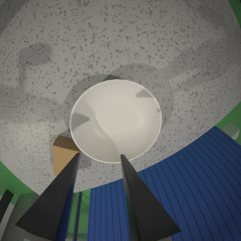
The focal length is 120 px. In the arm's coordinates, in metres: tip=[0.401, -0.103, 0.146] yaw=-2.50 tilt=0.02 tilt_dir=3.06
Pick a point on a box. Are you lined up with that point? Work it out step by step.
Box: pixel (63, 153)
Where the gripper would land: (101, 121)
Offset right in the picture ≈ -0.070 m
Offset up in the picture ≈ -0.054 m
Picture right, in the arm's axes = (cos(yaw), sin(yaw)) = (cos(-2.50), sin(-2.50)) = (-0.801, -0.598)
Picture up, in the arm's axes = (-sin(yaw), cos(yaw)) = (0.598, -0.801)
Move = offset right × picture right + offset up × picture up = -0.070 × (-0.801, -0.598) + (-0.054) × (0.598, -0.801) = (0.024, 0.085) m
New position = tip + move = (0.401, -0.103) + (0.024, 0.085) = (0.425, -0.018) m
Distance to move = √(0.024² + 0.085²) = 0.088 m
Lined up (within 0.02 m)? 0.088 ≥ 0.02, so no
